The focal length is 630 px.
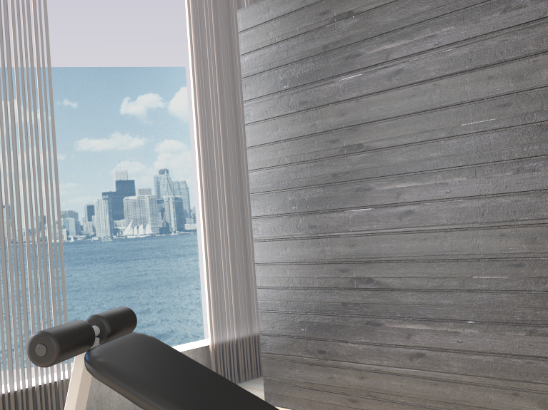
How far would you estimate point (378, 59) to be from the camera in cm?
288

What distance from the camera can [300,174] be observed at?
3193mm

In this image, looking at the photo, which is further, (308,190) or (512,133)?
(308,190)

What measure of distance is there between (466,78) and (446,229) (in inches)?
24.3

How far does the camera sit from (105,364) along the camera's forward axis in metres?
1.40

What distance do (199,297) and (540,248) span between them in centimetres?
3096

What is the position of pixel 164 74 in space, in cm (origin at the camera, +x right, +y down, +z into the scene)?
(-568, -678, 3280)

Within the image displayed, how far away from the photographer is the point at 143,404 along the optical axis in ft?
4.47

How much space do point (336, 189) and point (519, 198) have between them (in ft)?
2.80

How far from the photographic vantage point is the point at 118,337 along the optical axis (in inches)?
62.8

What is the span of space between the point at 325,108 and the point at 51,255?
1512mm

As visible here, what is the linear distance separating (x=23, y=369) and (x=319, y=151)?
174 centimetres

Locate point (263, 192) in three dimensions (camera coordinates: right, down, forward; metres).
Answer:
(-0.05, -0.06, 3.37)

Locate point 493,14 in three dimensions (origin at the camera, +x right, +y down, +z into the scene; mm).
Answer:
(848, -739, 2529)

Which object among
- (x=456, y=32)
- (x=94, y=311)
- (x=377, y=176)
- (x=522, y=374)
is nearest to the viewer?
(x=522, y=374)

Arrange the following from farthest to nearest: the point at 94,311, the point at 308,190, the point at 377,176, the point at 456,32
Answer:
the point at 94,311, the point at 308,190, the point at 377,176, the point at 456,32

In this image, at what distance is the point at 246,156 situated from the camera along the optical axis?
13.4 ft

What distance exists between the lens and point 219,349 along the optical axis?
3.80 metres

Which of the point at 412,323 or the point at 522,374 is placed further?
the point at 412,323

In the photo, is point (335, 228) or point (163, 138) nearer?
point (335, 228)

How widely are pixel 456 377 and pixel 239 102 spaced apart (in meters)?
2.21

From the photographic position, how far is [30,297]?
294 centimetres

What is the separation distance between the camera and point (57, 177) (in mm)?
3086
